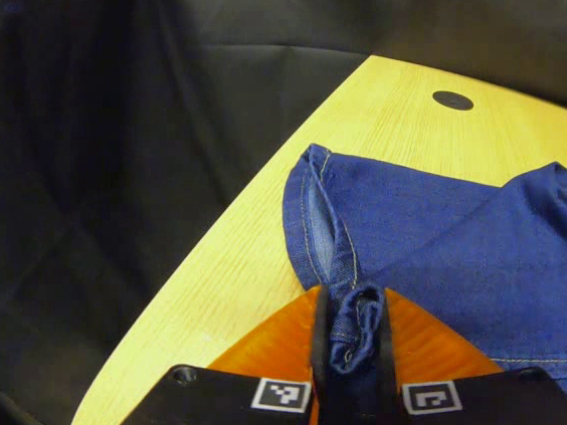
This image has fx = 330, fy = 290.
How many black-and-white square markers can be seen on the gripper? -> Two
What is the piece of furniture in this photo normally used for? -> It is used for putting things on or working at.
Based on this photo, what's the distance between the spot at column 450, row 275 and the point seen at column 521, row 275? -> ~0.043 metres
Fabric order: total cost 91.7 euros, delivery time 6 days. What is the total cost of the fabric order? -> 91.7 euros
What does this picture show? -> A robot gripper with orange fingers is holding part of a blue denim item that lies on a light wooden table, with dark fabric behind it.
